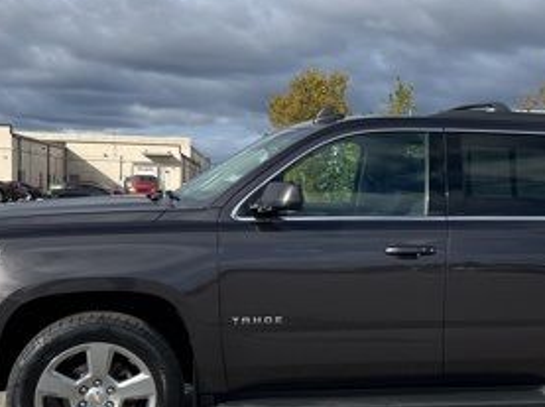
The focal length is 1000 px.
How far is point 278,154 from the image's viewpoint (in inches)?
214

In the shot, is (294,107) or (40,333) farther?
(294,107)

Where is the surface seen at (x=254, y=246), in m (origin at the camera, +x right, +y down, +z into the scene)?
(-0.09, 0.22, 5.17)

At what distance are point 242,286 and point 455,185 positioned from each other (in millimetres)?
1295

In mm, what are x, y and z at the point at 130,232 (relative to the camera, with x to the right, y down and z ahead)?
(-709, 153, 5157)

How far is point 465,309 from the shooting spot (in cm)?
525

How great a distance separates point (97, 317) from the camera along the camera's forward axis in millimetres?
5141

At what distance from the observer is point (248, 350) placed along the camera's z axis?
5157mm

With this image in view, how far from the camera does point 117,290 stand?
510 cm

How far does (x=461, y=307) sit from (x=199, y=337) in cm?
138

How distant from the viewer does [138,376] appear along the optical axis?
513cm

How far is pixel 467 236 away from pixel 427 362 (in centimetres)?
71

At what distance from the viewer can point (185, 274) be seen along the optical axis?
16.8ft

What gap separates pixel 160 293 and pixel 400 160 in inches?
58.6

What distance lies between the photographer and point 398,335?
5.22 metres

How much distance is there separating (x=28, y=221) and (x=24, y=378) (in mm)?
795

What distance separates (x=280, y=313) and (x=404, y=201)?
0.92 m

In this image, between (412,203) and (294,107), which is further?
(294,107)

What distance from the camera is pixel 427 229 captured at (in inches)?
208

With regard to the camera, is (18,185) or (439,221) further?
(18,185)

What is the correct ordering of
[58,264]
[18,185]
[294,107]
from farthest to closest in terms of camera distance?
[18,185] > [294,107] > [58,264]

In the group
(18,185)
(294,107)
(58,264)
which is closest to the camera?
(58,264)

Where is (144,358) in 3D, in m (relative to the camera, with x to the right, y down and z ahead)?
(-0.64, 0.79, 5.10)
